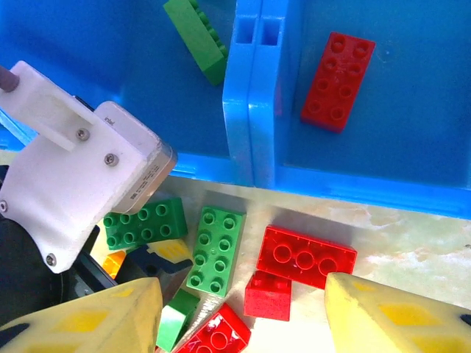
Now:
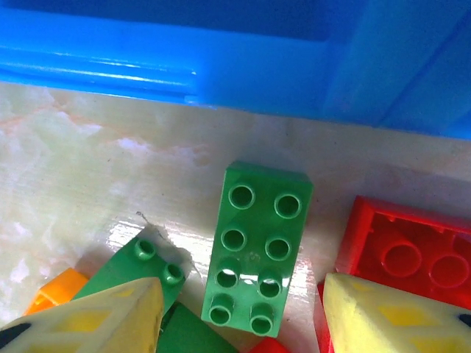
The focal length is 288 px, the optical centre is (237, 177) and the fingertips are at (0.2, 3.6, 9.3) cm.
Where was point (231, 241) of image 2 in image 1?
[203, 240]
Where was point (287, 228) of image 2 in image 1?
[228, 235]
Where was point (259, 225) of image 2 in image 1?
[216, 233]
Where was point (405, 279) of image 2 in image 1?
[286, 264]
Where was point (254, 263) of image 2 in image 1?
[213, 253]
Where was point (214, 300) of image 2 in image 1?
[193, 273]
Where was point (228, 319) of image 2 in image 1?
[199, 283]
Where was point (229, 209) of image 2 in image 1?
[203, 224]
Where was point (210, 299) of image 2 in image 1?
[191, 272]
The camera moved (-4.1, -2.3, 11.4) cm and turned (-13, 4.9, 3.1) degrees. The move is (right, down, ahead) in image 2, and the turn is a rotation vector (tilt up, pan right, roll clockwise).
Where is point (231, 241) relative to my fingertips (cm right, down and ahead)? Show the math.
Same point in image 1: (203, 240)
Lens distortion: small
Without the rotation = (203, 240) rotated by (13, -4.9, -3.1) degrees = (180, 176)
Disparity in y = 176 - 241 = -65 px
Pixels from centre = 176 - 177 = -1 px
Depth = (focal length * move down - pixels from centre * move ahead) / disparity = (288 * (-2.3) - (-1) * 11.4) / (-65) = (-662.4 - (-11.4)) / (-65) = -651 / (-65) = 10.0 cm
Right of the camera = (x - centre x) * depth / focal length = (231 - 237) * 10.0 / 288 = -0.2 cm
Down from the camera = (y - centre y) * depth / focal length = (241 - 177) * 10.0 / 288 = 2.2 cm
From the fingertips = (right, down, depth) - fingertips = (-0.2, 2.2, 10.0) - (0.2, 3.6, 9.3) = (-0.4, -1.4, 0.7) cm
Between the fingers? maybe
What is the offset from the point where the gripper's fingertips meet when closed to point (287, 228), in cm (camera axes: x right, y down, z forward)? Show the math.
Same point in image 1: (228, 235)
Lens distortion: small
Without the rotation = (228, 235) rotated by (13, -4.9, -3.1) degrees = (205, 170)
Disparity in x = 205 - 287 = -82 px
Pixels from centre = 205 - 237 = -32 px
Depth = (focal length * move right - pixels from centre * move ahead) / disparity = (288 * (-4.1) - (-32) * 11.4) / (-82) = (-1180.8 - (-364.8)) / (-82) = -816 / (-82) = 10.0 cm
Right of the camera = (x - centre x) * depth / focal length = (287 - 237) * 10.0 / 288 = 1.7 cm
Down from the camera = (y - centre y) * depth / focal length = (228 - 177) * 10.0 / 288 = 1.8 cm
From the fingertips = (right, down, depth) - fingertips = (1.7, 1.8, 10.0) - (0.2, 3.6, 9.3) = (1.5, -1.8, 0.7) cm
Between the fingers? maybe
